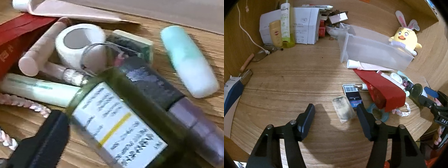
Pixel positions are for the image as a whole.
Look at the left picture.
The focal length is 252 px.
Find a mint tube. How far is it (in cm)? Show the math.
Location: (189, 65)
Opposite edges: (174, 69), (202, 53)
Apparent size = √((202 - 174)² + (69 - 53)²) = 32 px
Actual size ≈ 2.5 cm
Distance = focal length · actual size / apparent size = 252 · 2.5 / 32 = 19.7 cm
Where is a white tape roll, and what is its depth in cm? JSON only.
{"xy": [79, 40], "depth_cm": 19.3}
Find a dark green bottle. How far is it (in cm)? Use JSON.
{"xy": [128, 130], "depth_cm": 10.7}
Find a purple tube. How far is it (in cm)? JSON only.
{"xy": [205, 130], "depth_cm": 13.4}
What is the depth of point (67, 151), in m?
0.144
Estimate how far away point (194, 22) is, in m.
0.227
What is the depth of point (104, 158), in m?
0.108
